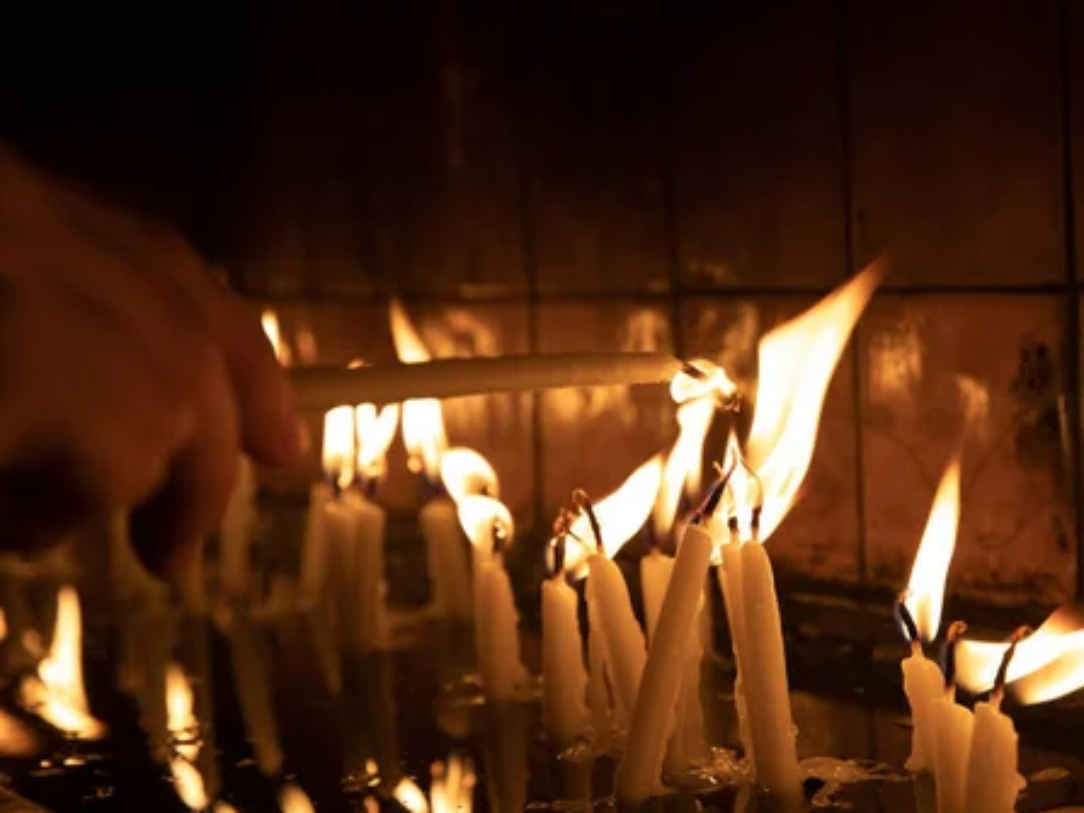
- point (988, 205) depth: 47 inches
- more distant: point (503, 692) or the candle at pixel (476, 374): Point (503, 692)
- d(the candle at pixel (476, 374), point (459, 809)): 8 inches
- viewer distance to point (459, 809): 38 inches
- point (968, 42) distance from viewpoint: 47 inches
